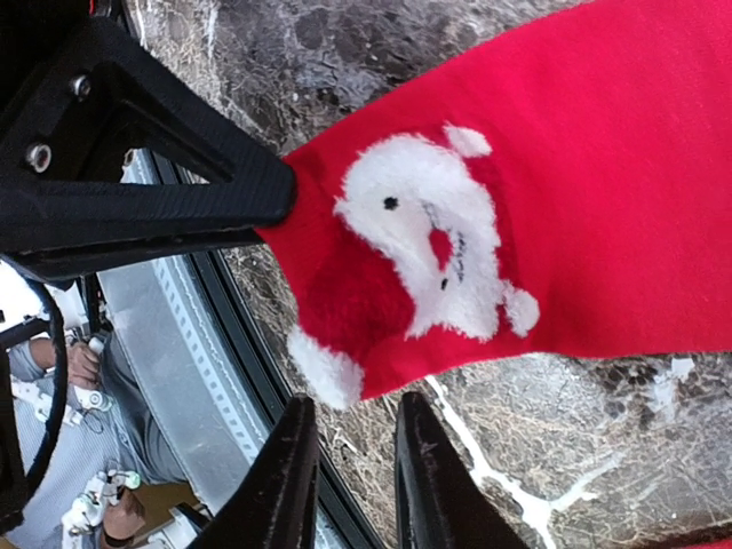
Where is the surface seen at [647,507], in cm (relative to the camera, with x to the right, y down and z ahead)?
(9.0, 7.1, 8.2)

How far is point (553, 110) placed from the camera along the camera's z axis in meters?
0.074

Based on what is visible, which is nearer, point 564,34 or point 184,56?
point 564,34

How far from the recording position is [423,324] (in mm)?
99

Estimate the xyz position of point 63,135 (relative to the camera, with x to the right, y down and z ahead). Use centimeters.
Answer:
(-7.2, -3.5, 7.5)

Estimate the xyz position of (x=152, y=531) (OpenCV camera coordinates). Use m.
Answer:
(-0.487, 0.617, 0.722)

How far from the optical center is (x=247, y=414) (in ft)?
0.813

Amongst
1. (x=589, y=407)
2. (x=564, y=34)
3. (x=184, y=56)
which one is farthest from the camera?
(x=184, y=56)

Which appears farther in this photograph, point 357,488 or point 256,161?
point 357,488

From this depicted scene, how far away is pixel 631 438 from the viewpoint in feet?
0.274

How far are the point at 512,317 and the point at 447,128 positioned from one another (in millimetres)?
50

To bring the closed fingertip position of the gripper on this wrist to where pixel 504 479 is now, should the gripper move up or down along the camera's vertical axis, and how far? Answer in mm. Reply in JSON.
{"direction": "down", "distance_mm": 42}

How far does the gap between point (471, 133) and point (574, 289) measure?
4.4 centimetres

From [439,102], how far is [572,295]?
0.056m

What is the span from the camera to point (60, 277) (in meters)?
0.091

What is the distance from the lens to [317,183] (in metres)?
0.096

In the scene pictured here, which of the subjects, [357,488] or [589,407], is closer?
[589,407]

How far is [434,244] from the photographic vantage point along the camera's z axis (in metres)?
0.092

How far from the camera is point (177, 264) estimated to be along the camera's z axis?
0.258 metres

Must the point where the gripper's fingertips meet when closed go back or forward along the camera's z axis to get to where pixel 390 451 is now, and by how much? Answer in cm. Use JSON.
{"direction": "forward", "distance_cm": 7.8}

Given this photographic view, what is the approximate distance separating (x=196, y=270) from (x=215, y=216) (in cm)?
17.8

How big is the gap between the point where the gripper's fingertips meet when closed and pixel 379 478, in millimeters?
114

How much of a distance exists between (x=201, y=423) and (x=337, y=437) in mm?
229

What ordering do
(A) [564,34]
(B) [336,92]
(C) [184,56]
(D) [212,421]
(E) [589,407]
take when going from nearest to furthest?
(A) [564,34] < (E) [589,407] < (B) [336,92] < (C) [184,56] < (D) [212,421]

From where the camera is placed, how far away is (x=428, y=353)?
4.04 inches

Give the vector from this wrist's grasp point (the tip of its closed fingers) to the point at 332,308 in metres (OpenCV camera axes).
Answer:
(-0.006, -0.022, 0.013)

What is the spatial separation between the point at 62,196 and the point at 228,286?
15.2 cm
